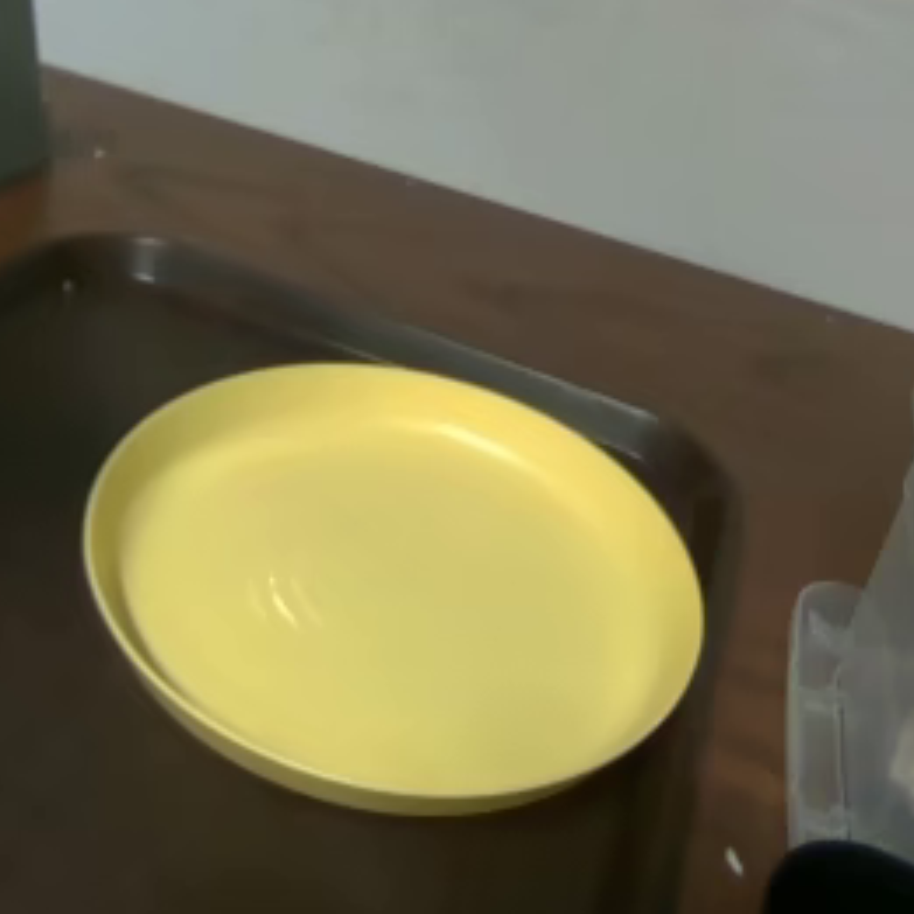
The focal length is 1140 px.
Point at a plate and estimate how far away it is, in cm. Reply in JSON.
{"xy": [390, 579], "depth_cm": 35.2}
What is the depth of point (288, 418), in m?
0.401
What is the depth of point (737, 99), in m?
0.571
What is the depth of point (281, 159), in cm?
63.0
